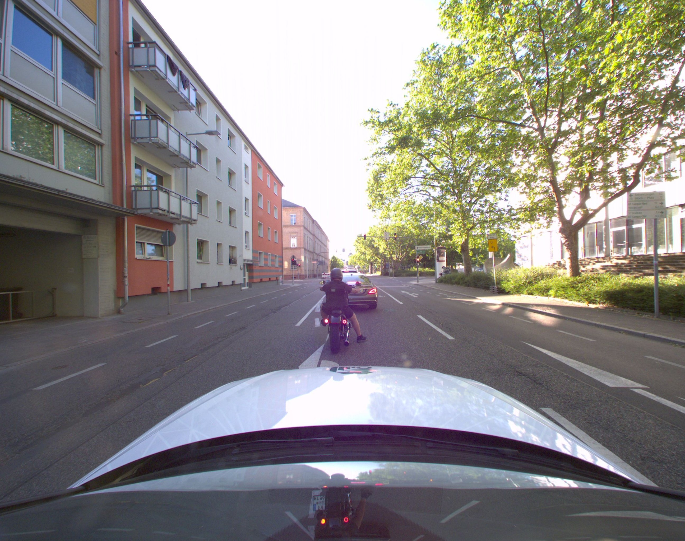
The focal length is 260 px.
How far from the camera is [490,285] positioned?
16.1 metres

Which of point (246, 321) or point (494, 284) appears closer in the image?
point (246, 321)

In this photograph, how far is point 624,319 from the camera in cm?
725

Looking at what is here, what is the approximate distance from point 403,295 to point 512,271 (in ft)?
21.7

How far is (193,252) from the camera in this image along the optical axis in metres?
13.9

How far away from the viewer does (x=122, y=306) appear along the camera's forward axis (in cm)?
953

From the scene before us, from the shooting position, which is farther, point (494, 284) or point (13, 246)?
point (494, 284)

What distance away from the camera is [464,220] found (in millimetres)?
18857

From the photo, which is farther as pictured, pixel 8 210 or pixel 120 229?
pixel 120 229

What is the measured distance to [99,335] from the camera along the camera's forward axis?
22.4ft

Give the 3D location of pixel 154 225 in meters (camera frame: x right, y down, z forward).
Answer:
(-8.42, -1.86, 11.22)

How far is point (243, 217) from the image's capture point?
2065cm

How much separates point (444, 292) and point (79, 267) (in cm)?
1864

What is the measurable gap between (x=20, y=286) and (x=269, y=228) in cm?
1901

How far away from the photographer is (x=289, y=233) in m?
48.7

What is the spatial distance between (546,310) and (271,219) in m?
24.8

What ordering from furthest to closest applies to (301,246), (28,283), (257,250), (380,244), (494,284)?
(380,244) > (301,246) > (257,250) > (494,284) > (28,283)

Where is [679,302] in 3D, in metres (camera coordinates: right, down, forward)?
(8.94, 0.90, 6.89)

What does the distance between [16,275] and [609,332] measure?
726 inches

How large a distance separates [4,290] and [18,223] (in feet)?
10.4

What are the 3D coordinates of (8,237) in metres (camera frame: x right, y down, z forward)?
(-12.00, -1.09, 9.07)

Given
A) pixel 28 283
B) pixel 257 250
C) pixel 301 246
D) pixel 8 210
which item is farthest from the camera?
pixel 301 246

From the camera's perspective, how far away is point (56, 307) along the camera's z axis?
906 centimetres
